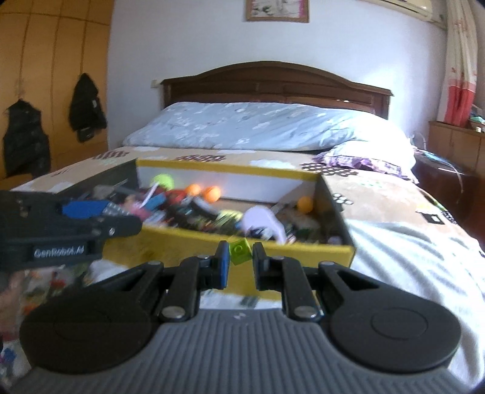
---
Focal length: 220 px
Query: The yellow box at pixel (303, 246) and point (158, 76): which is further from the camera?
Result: Point (158, 76)
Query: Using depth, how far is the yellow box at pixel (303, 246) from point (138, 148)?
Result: 1360 millimetres
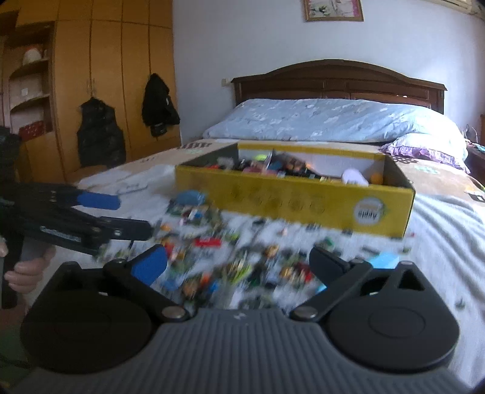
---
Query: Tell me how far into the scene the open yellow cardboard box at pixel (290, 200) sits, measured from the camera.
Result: 408 millimetres
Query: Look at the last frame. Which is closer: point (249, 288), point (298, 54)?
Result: Point (249, 288)
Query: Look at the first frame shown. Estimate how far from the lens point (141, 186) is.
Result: 621 millimetres
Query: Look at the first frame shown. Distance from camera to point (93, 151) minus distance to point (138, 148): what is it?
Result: 904 millimetres
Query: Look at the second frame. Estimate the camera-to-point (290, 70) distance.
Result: 1913 millimetres
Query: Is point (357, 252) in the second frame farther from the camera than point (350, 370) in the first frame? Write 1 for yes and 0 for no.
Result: 1
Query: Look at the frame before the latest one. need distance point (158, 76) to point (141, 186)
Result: 1939 millimetres
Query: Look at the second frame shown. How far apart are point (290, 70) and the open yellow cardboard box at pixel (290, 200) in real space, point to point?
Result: 1950 millimetres
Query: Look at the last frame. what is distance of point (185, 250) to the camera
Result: 347 millimetres
